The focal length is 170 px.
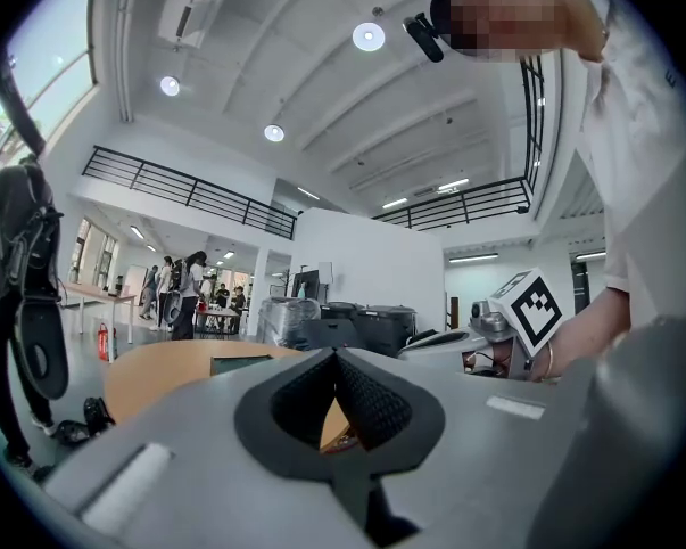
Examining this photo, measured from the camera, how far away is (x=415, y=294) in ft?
7.350

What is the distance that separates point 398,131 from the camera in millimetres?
3994

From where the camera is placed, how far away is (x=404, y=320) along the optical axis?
1.593 metres

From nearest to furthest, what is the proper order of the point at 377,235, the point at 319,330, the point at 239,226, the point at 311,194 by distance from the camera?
the point at 319,330 → the point at 377,235 → the point at 239,226 → the point at 311,194

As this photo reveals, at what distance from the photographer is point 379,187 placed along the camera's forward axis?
6666 millimetres

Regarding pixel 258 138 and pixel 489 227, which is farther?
pixel 258 138

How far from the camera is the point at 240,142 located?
3692 millimetres

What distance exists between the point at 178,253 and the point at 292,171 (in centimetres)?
498.2

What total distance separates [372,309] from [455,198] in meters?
4.232

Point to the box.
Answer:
(241, 366)

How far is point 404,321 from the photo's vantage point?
1.589 m

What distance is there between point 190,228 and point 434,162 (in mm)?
7540

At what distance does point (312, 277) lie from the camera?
3.337 m

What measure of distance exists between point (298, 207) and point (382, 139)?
13.406ft

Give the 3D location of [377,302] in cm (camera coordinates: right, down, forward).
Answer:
(52.9, 43.4, 262.8)

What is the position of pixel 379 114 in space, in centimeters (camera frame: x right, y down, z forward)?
(107.6, -451.9, 371.9)

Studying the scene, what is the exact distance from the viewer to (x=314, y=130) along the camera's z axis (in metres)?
4.196

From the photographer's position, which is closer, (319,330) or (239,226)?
(319,330)
